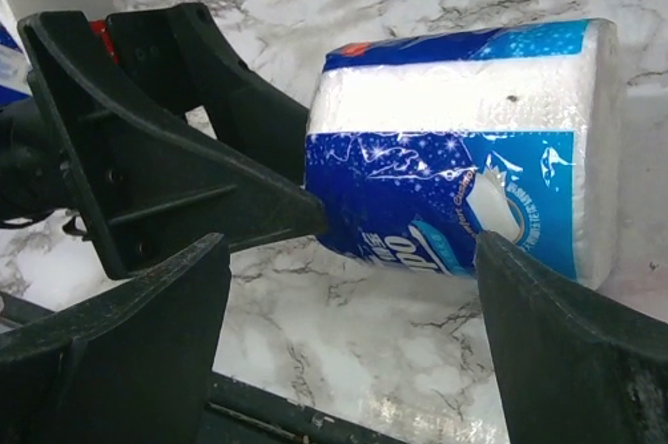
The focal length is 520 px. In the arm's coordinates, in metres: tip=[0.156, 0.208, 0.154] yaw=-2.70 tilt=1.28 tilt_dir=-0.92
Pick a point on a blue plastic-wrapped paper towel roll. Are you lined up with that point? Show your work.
Blue plastic-wrapped paper towel roll: at (446, 138)
Where the gripper would land if it went straight down: (449, 275)
Error right in the picture ≈ 0.017 m
Error up in the picture ≈ 0.041 m
Picture right, in the arm's axes = (cos(yaw), sin(yaw)) = (cos(-2.70), sin(-2.70)) = (-0.904, -0.427)
Picture up, in the arm's axes = (-sin(yaw), cos(yaw)) = (0.427, -0.904)
Move = error right × picture right + error up × picture up = 0.017 × (-0.904, -0.427) + 0.041 × (0.427, -0.904) = (0.002, -0.044) m
New position = tip + move = (0.156, 0.208) + (0.002, -0.044) = (0.158, 0.164) m
Length of the move = √(0.002² + (-0.044)²) = 0.044 m
Lined up (within 0.02 m)? 0.044 ≥ 0.02, so no
